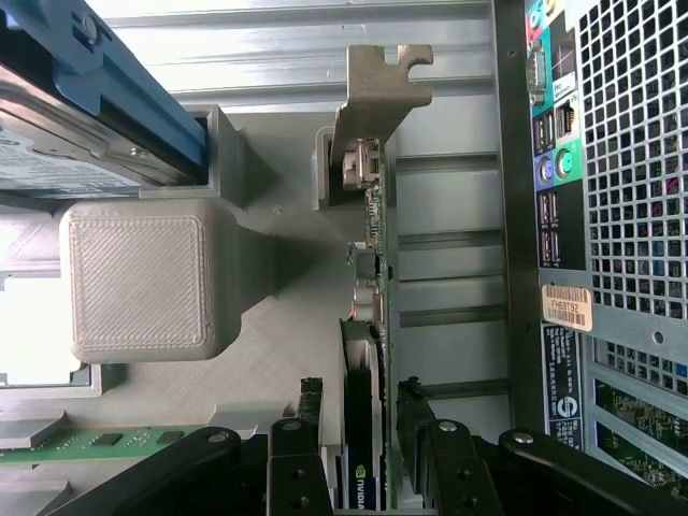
The 3D distance between the grey printed holder at [140, 280] and the gpu at [367, 269] comes to 8cm.
In this image, the depth of the gpu at [367, 269] is roughly 14cm.
Along the camera's viewing axis, the grey printed holder at [140, 280] is 7cm out.
